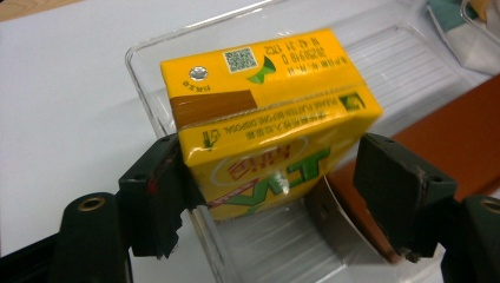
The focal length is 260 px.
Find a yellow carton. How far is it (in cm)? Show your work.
Position in the image: (275, 106)
Opposite edges: (180, 144), (372, 96)
Size in the image = √((372 − 180)² + (144 − 96)²) = 198 px
Physical size ≈ 6.1 cm
Depth = focal length × physical size ÷ size in the image = 260 × 6.1 ÷ 198 = 8.0 cm
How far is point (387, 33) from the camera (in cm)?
25.5
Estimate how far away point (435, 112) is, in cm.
14.1
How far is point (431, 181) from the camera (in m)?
0.066
